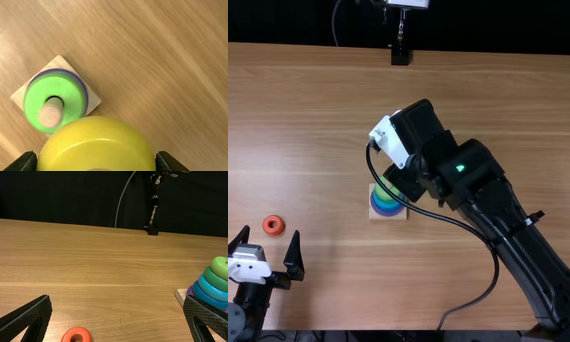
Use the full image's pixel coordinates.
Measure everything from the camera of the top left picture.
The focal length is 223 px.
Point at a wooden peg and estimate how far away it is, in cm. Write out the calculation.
Pixel: (52, 112)
Opposite edges: (42, 106), (61, 119)
Span in pixels = sqrt((61 - 42)^2 + (119 - 106)^2) = 23 px
Real span: about 1.6 cm
Distance = focal length * real span / span in pixels = 223 * 1.6 / 23 = 15.5 cm
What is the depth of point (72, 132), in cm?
8.3
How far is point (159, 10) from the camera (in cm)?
32.9
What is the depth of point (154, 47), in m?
0.328
